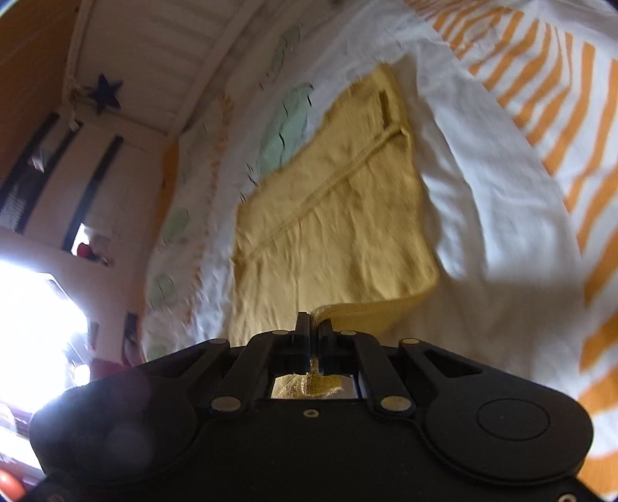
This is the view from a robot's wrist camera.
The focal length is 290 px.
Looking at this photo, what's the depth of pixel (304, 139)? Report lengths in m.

It's about 0.491 m away.

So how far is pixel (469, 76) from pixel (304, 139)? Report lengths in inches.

Close to 12.7 in.

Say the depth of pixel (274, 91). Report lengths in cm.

About 75.9 cm.

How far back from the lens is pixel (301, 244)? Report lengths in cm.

38.3 cm, roughly.

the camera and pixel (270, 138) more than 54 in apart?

nope

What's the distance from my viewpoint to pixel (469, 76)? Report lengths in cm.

Its depth is about 21.9 cm.

